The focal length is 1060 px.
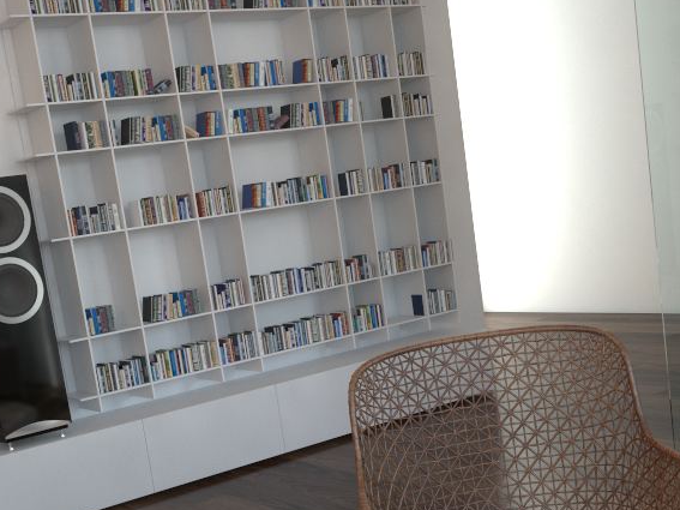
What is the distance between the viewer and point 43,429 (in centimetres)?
394

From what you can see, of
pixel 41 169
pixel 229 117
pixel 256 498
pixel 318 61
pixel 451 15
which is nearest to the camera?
pixel 256 498

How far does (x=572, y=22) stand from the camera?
7.44 metres

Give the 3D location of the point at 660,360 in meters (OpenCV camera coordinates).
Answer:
(1.67, 0.55, 5.56)

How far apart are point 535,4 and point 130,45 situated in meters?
3.92

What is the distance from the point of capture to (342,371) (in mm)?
4744

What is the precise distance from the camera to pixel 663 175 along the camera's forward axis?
308 cm

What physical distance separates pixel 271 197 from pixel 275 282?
1.24 feet

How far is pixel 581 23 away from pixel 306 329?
3.63 m

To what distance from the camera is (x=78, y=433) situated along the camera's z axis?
4.03 m

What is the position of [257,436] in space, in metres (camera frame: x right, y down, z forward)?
(-0.35, 0.77, 4.47)

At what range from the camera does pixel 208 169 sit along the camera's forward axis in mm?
4755

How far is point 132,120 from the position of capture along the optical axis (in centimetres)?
435

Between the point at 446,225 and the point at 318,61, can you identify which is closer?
the point at 318,61

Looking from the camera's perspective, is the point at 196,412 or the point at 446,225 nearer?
the point at 196,412

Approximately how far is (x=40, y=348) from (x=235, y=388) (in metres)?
0.95

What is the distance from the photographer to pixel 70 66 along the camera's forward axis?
4.42 metres

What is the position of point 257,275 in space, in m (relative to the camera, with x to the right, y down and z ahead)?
(-0.37, 0.09, 4.71)

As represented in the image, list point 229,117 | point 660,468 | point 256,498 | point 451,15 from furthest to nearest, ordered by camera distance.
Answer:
point 451,15 → point 229,117 → point 256,498 → point 660,468

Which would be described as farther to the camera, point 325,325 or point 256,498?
point 325,325

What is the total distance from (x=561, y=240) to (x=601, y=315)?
2.12ft

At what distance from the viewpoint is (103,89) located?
169 inches

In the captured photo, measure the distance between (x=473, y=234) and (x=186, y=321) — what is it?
178 centimetres
